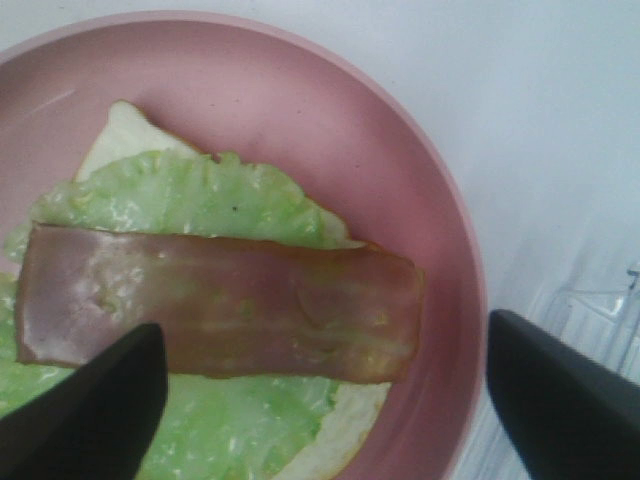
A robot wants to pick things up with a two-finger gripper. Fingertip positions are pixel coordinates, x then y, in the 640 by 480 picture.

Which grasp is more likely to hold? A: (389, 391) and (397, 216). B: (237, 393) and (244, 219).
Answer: B

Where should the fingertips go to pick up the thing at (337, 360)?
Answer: [[228, 407], [249, 203]]

